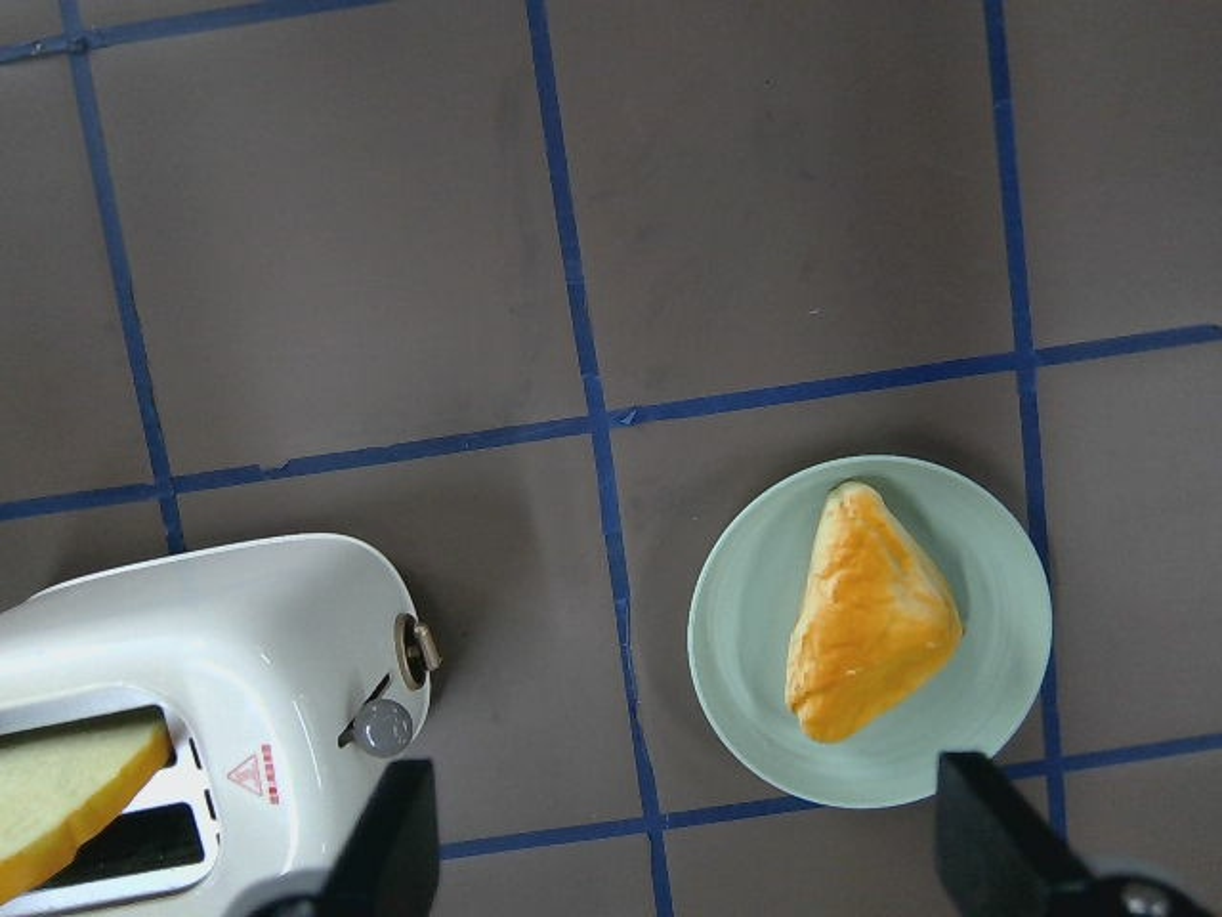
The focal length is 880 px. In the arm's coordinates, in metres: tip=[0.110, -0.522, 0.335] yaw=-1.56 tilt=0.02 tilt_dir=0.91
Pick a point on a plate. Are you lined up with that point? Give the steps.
Plate: at (753, 577)
Spot straight below the gripper: (648, 513)
Offset right in the picture ≈ 0.059 m
Offset up in the picture ≈ -0.038 m
Picture right, in the arm's axes = (cos(yaw), sin(yaw)) = (cos(-1.56), sin(-1.56)) = (0.011, -1.000)
Picture up, in the arm's axes = (-sin(yaw), cos(yaw)) = (1.000, 0.011)
Move = offset right * picture right + offset up * picture up = 0.059 * (0.011, -1.000) + (-0.038) * (1.000, 0.011) = (-0.037, -0.059) m
Goal = tip + move = (0.110, -0.522) + (-0.037, -0.059) = (0.073, -0.581) m
Distance to move = sqrt((-0.037)^2 + (-0.059)^2) = 0.070 m
Lined up (within 0.02 m)? 0.070 >= 0.02, so no
